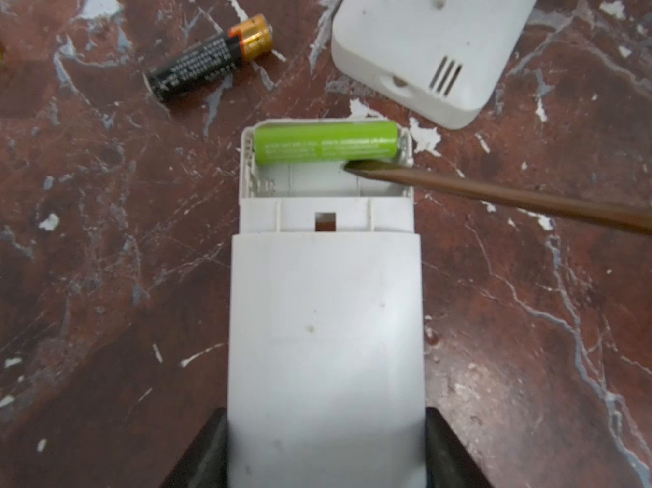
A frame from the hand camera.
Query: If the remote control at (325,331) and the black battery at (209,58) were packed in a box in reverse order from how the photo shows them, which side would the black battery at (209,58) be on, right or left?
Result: Right
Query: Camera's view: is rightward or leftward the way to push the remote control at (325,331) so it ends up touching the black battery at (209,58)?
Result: Leftward
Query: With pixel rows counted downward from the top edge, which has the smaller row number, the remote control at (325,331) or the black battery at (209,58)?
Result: The black battery
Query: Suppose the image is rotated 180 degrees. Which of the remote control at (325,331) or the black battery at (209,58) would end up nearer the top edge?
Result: The remote control
